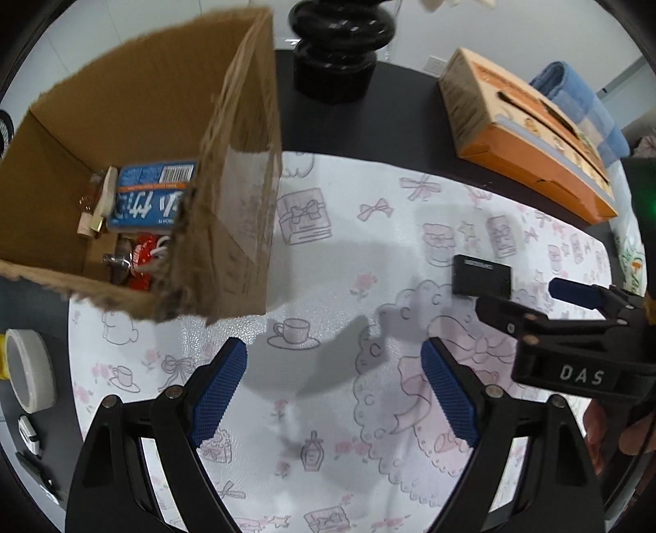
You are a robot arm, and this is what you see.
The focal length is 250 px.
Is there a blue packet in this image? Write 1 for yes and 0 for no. 1
